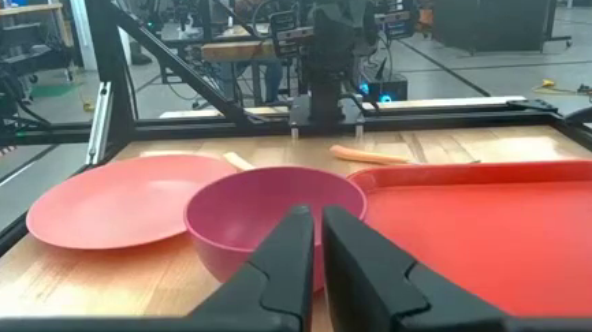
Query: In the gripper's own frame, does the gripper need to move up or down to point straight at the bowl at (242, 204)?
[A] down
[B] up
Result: A
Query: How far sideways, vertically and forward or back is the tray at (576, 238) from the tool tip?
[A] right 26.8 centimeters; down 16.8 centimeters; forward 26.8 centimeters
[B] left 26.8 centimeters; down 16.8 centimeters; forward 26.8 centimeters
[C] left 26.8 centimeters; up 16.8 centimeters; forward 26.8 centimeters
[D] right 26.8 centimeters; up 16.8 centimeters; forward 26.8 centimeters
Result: A
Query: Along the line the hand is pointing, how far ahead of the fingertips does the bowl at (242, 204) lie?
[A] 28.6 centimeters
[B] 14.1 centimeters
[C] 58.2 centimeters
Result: A
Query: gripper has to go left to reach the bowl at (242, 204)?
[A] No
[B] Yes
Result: B
